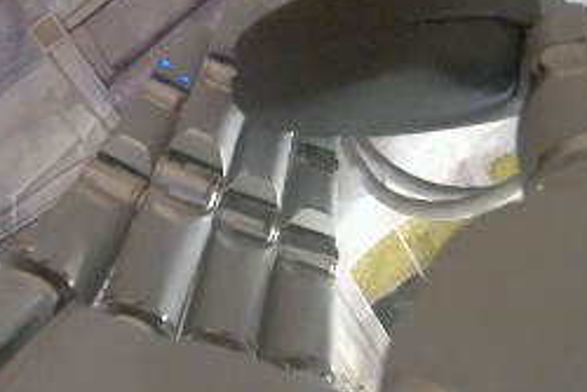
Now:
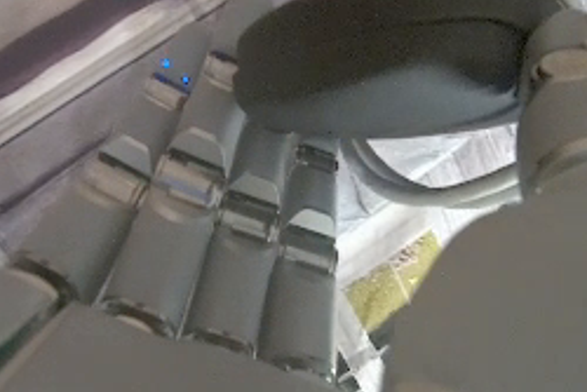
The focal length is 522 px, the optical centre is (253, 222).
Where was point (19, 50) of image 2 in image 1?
out of view
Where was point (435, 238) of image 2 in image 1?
out of view
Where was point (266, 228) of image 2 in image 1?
moved
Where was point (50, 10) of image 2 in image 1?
out of view
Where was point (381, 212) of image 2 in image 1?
hidden
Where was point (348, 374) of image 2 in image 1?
hidden
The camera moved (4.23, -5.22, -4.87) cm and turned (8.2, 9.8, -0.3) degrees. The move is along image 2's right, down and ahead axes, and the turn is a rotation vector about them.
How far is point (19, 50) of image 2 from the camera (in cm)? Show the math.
Match in image 1: out of view, so can't triangulate
Estimated depth ≈ 50.5 cm
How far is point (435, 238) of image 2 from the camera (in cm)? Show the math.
Match in image 1: out of view, so can't triangulate
Estimated depth ≈ 72.1 cm
